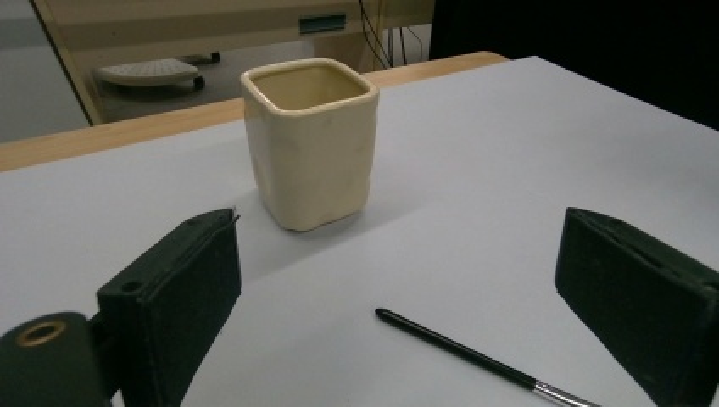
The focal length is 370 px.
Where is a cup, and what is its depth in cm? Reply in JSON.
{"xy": [302, 134], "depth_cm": 23.2}
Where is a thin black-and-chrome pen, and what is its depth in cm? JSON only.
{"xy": [524, 379], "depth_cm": 21.6}
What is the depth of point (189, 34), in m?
1.278
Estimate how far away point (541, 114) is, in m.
0.485
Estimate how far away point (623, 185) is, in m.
0.375
